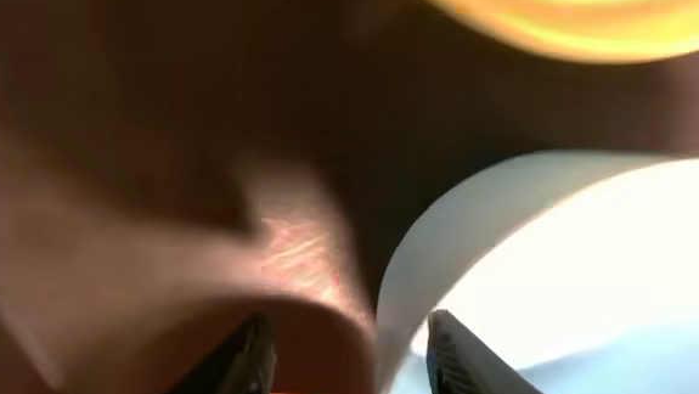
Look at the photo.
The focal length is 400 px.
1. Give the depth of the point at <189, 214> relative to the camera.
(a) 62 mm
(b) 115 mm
b
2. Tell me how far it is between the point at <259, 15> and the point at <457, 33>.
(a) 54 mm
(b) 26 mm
a
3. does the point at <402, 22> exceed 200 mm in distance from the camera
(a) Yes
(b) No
b
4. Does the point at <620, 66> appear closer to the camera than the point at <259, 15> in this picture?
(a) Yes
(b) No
b
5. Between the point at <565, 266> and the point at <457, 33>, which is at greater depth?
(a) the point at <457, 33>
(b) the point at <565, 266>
b
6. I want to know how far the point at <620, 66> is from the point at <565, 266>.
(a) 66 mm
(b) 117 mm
a
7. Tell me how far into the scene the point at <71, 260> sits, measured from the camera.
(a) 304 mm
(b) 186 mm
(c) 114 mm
c
